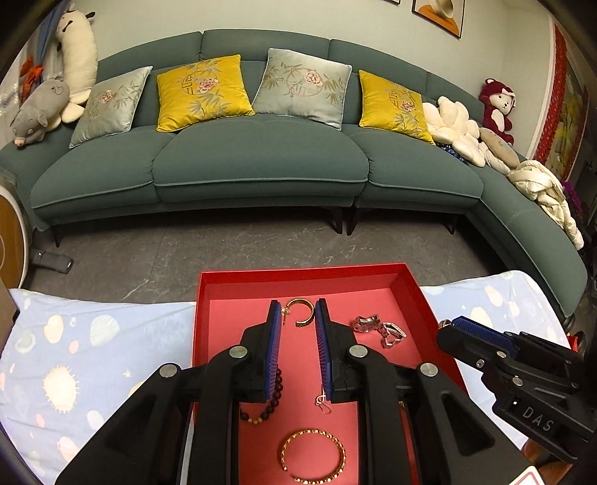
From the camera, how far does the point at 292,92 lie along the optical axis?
32.98 inches

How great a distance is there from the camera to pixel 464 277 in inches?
35.31

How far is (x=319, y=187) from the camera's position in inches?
28.08

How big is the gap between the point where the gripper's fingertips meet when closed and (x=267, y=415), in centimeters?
12.1

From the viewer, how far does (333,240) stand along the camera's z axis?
3.142ft

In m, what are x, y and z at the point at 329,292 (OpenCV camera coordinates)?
(0.035, 0.050, 0.275)

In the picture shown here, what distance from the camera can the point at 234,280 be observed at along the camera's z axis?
0.232 meters

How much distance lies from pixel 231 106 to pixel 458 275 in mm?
1259

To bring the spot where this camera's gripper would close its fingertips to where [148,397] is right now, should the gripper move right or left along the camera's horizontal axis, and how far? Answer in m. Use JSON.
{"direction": "left", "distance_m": 0.048}

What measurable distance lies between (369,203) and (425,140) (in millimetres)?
545

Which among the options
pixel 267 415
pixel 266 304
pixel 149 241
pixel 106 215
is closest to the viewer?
pixel 267 415

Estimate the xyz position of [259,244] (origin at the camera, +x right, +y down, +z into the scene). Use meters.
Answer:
(-0.157, -0.025, 0.886)

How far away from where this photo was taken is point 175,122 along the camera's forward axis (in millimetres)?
730

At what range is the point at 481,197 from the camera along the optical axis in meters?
0.858

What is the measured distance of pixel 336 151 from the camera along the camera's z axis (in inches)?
27.82

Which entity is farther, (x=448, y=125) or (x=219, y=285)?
(x=448, y=125)

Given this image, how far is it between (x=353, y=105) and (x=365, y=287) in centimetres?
105.3

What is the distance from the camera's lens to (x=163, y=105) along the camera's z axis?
2.365 ft

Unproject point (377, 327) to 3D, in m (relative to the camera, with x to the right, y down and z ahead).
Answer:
(0.089, 0.088, 0.245)

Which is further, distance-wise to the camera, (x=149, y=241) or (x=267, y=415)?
(x=149, y=241)

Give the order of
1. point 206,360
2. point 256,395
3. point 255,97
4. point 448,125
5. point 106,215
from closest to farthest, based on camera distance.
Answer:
point 256,395
point 206,360
point 106,215
point 255,97
point 448,125

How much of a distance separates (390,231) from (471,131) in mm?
1066

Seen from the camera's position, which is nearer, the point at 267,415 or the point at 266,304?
the point at 267,415

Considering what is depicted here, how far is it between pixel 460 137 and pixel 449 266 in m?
0.815

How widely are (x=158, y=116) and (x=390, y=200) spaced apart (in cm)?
109.7

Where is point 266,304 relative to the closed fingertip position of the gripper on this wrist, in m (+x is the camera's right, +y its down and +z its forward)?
(-0.038, 0.026, 0.124)

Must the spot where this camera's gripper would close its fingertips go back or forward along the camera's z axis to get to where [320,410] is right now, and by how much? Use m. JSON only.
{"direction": "forward", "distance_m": 0.048}
